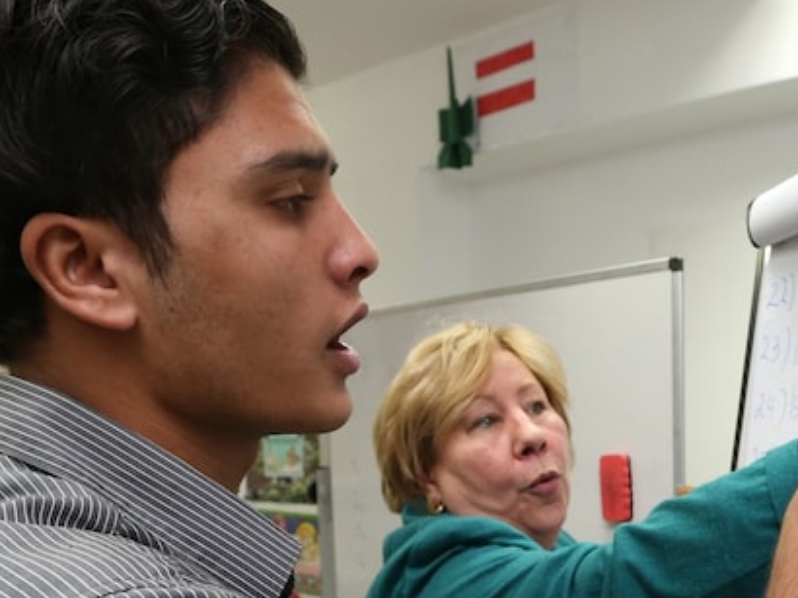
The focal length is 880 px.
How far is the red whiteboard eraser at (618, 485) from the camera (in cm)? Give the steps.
Edges: (615, 452), (617, 525)
Physical size ≈ 20.0 cm
Size in the image = sqrt((617 - 615)^2 + (525 - 452)^2) = 73 px
Distance = focal length * physical size / size in the image = 880 * 20.0 / 73 = 241.1 cm
